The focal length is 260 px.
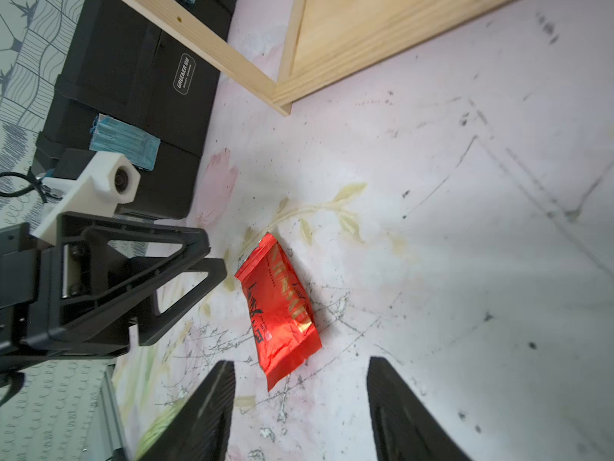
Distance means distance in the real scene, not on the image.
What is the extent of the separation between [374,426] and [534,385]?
2.77 inches

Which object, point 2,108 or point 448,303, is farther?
point 2,108

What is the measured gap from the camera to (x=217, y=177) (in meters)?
0.35

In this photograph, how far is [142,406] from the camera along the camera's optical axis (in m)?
0.37

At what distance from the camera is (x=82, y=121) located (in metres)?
0.30

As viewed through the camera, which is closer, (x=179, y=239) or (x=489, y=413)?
(x=489, y=413)

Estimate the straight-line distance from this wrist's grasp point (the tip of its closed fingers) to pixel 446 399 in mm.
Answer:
79

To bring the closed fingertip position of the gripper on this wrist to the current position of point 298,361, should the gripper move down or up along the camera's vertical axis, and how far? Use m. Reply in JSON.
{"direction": "down", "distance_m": 0.032}

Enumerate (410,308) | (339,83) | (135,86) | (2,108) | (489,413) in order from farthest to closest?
1. (2,108)
2. (135,86)
3. (339,83)
4. (410,308)
5. (489,413)

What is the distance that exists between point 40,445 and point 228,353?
55.7cm

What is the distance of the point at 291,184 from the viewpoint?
24.0cm

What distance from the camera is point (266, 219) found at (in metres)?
0.26

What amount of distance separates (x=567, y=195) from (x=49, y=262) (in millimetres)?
244

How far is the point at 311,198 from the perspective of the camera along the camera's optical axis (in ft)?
0.71

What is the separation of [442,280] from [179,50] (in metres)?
0.45

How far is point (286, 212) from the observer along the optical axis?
0.775 feet

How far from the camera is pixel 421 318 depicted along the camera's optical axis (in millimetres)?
140

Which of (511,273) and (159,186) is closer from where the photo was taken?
(511,273)

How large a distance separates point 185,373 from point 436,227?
0.31 m

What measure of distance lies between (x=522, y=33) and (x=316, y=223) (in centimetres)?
15.5

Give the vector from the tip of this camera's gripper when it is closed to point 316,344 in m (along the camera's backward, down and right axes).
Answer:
(-0.073, 0.020, 0.009)

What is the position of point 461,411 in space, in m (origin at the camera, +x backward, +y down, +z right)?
(-0.121, 0.077, 0.070)

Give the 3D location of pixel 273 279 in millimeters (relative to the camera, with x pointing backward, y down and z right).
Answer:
(-203, 36, -27)

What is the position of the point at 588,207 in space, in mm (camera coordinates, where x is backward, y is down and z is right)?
(-107, -8, 113)

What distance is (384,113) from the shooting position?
18.4cm

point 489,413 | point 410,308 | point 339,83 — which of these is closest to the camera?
point 489,413

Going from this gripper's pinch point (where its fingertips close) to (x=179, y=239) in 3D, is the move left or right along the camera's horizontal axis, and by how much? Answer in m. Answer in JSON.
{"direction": "left", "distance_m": 0.076}
